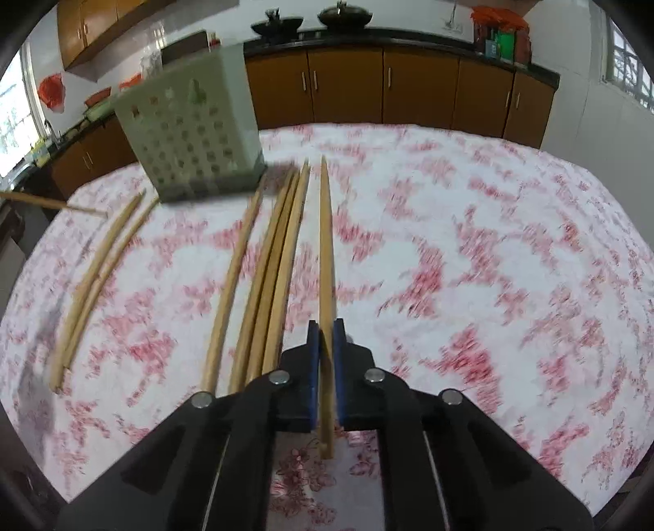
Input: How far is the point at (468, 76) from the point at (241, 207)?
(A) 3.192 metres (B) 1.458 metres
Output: B
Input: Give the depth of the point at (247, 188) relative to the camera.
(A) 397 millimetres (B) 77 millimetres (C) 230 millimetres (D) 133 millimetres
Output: C
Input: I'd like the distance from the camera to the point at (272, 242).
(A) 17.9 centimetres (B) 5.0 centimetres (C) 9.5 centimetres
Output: A
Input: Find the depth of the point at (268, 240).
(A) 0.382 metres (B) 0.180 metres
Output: B
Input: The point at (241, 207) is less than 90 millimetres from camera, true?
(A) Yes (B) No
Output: B
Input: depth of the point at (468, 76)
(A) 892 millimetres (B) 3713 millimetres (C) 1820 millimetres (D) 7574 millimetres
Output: A
